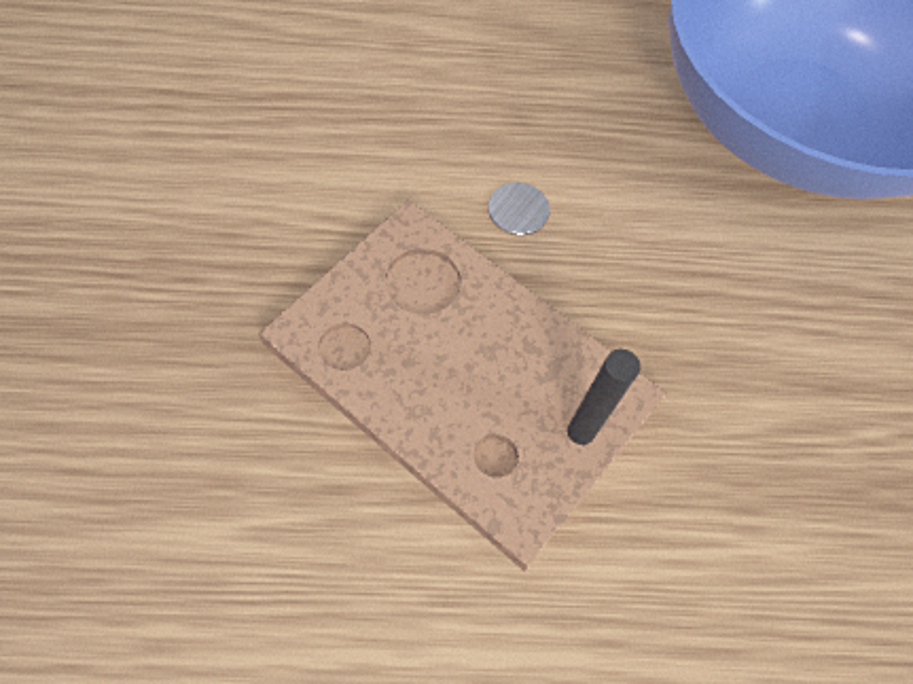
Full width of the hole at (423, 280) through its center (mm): 29
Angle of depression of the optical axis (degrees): 64
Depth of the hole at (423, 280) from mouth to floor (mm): 4
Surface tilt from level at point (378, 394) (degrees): 0
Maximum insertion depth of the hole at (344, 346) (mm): 3
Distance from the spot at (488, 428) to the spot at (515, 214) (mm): 96
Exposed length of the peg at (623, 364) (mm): 56
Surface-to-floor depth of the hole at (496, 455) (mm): 5
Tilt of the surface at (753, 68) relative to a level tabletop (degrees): 4
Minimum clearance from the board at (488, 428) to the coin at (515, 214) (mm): 19
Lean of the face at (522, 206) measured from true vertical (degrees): 90
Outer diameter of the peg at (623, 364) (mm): 10
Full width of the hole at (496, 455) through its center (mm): 15
